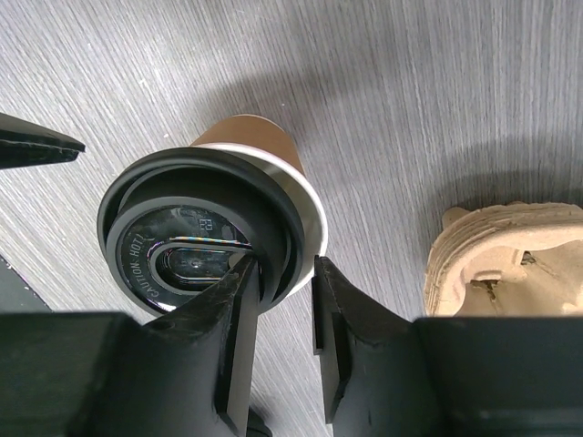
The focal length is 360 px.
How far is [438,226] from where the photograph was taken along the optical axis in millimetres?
269

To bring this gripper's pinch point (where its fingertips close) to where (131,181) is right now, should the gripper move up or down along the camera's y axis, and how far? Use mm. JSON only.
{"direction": "up", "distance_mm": 32}

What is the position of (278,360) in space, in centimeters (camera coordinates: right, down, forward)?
(-1.4, 14.2, 35.3)

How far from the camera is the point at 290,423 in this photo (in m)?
0.416

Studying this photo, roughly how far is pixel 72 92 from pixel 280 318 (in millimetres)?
233

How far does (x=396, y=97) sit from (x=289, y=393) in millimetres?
318

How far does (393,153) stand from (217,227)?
148mm

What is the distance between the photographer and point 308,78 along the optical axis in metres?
0.213

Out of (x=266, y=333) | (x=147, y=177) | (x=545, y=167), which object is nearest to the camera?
(x=147, y=177)

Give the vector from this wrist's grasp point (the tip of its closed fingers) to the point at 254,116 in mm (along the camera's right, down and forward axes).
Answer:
(-20, -80, 67)

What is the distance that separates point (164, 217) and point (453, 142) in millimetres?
190

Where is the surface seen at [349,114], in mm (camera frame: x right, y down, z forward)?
(36, -65, 224)

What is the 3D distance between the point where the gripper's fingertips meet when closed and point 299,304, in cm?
17.2

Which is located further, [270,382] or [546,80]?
[270,382]

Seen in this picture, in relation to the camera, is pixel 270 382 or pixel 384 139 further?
pixel 270 382

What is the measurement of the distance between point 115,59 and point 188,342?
21.3cm

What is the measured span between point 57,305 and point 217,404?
0.313 m

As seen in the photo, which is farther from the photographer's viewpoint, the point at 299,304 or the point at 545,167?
the point at 299,304

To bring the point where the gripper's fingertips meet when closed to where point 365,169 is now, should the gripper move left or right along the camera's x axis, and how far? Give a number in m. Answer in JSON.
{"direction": "right", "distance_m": 0.053}

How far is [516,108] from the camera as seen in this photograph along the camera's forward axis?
0.222 metres

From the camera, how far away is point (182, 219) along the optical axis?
0.439ft

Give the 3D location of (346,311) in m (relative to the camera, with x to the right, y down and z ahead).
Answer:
(0.013, 0.022, 0.084)

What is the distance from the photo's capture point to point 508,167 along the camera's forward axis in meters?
0.244

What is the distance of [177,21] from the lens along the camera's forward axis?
7.72 inches

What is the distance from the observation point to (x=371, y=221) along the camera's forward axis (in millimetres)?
267

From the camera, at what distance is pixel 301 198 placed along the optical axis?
0.151m

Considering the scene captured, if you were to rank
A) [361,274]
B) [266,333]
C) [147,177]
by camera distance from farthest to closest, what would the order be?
[266,333] → [361,274] → [147,177]
